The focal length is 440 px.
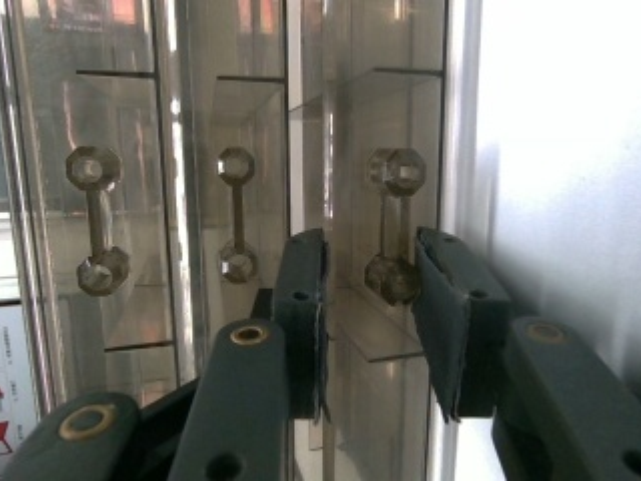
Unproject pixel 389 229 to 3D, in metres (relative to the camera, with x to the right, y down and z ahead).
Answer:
(0.015, -0.002, 0.095)

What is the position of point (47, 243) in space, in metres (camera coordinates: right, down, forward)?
(-0.067, 0.001, 0.106)

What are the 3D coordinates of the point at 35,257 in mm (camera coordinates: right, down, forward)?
(-70, 4, 106)

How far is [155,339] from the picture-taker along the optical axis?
0.354 feet

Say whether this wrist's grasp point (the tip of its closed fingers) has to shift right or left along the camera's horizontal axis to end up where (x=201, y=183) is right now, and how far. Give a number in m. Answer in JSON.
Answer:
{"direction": "left", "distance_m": 0.041}

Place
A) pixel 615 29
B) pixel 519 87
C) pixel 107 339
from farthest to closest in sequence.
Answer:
pixel 107 339 > pixel 519 87 > pixel 615 29

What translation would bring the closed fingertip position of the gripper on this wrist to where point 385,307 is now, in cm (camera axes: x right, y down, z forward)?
(0.4, 0.8, -1.6)

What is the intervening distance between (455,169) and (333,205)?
1.07 inches

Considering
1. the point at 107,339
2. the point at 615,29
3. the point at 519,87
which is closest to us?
the point at 615,29

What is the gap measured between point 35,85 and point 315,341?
3.55 inches

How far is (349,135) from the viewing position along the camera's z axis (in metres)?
0.094

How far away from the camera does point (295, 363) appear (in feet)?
0.241

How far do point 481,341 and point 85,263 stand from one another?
90 mm

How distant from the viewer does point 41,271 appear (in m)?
0.107

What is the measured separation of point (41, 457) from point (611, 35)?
9.8 centimetres

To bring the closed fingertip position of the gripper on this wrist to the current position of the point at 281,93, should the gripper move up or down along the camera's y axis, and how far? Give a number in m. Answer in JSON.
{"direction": "up", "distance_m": 0.040}

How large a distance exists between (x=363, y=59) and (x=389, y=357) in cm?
6.7

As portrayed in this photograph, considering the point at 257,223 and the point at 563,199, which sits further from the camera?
the point at 257,223

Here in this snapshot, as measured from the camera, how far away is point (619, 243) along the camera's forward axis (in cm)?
7.0

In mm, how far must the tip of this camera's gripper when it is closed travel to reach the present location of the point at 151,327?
58

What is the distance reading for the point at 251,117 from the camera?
0.097 meters

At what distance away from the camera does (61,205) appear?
0.106 m

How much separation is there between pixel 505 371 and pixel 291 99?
6.9cm

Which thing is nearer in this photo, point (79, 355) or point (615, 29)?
point (615, 29)

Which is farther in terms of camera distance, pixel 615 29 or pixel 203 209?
pixel 203 209

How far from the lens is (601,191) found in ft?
0.237

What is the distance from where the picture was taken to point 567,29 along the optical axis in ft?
0.250
